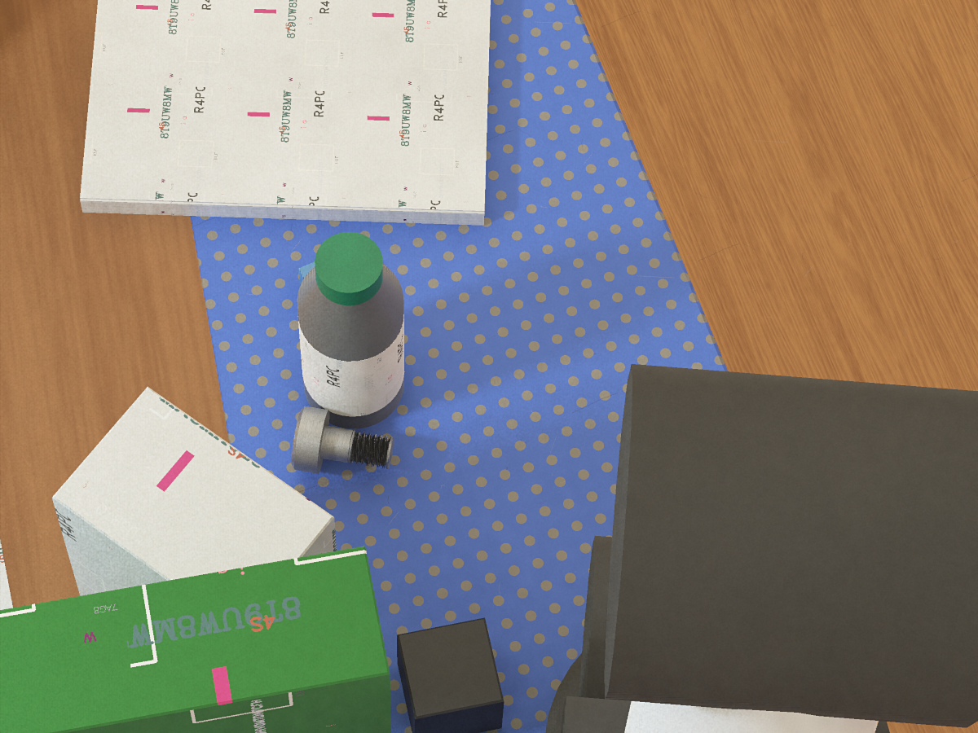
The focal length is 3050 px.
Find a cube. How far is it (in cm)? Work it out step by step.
Pixel: (450, 678)
Endpoints: (403, 690), (497, 672)
Size in the image = sqrt((497 - 403)**2 + (690 - 672)**2) = 96 px
Real size ~ 4.2 cm
Distance = focal length * real size / size in the image = 3050 * 4.2 / 96 = 133.4 cm
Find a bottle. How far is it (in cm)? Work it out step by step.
Pixel: (351, 332)
Endpoints: (299, 330), (403, 330)
Size in the image = 403 - 299 = 104 px
Real size ~ 4.7 cm
Distance = focal length * real size / size in the image = 3050 * 4.7 / 104 = 137.8 cm
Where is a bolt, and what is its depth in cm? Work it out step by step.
Pixel: (334, 443)
Endpoints: (295, 437), (391, 453)
Size in the image = sqrt((391 - 295)**2 + (453 - 437)**2) = 97 px
Real size ~ 4.6 cm
Distance = focal length * real size / size in the image = 3050 * 4.6 / 97 = 144.6 cm
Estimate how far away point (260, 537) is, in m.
1.252
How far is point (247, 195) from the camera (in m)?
1.484
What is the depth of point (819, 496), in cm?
94.2
